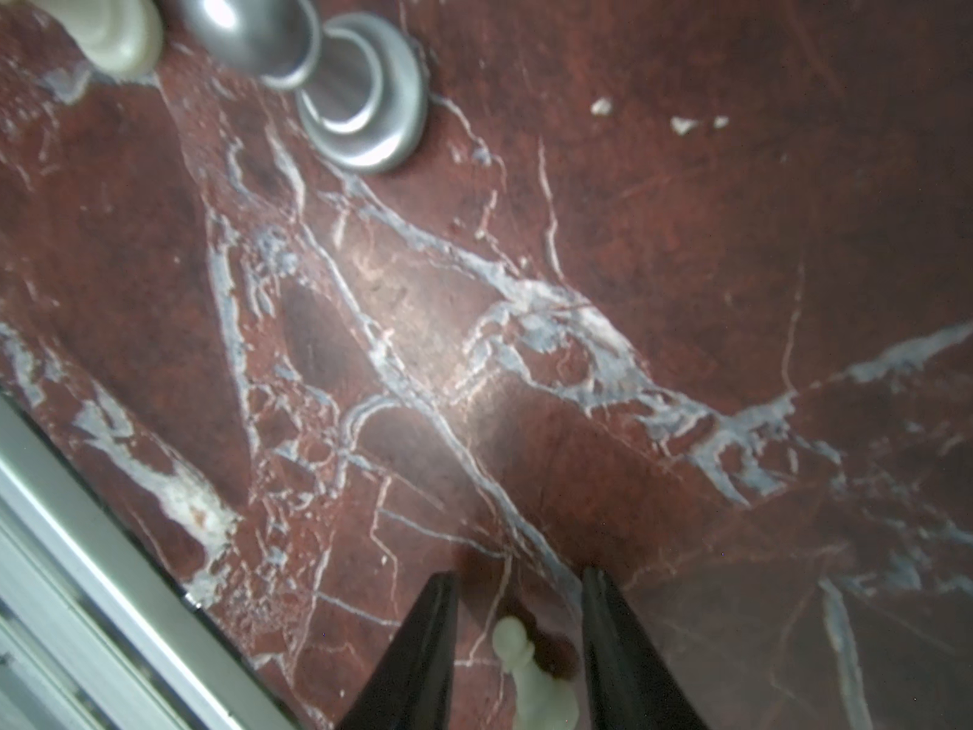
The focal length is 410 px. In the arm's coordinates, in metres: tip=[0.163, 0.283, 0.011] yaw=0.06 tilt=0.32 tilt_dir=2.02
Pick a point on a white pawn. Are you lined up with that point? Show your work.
White pawn: at (532, 669)
Going straight down, the gripper lands at: (521, 578)
Gap right in the picture: about 0.003 m
Gap up in the picture: about -0.023 m
Picture right, in the arm's axes = (cos(yaw), sin(yaw)) = (cos(0.06), sin(0.06)) = (0.998, 0.060)
Picture up, in the arm's axes = (-sin(yaw), cos(yaw)) = (-0.060, 0.998)
Move = gap right * picture right + gap up * picture up = 0.003 * (0.998, 0.060) + (-0.023) * (-0.060, 0.998) = (0.004, -0.023) m
Goal = tip + move = (0.163, 0.283) + (0.004, -0.023) = (0.167, 0.260) m
Length of the move = sqrt(0.004^2 + (-0.023)^2) = 0.023 m
Lined up (within 0.02 m)? 0.023 >= 0.02, so no
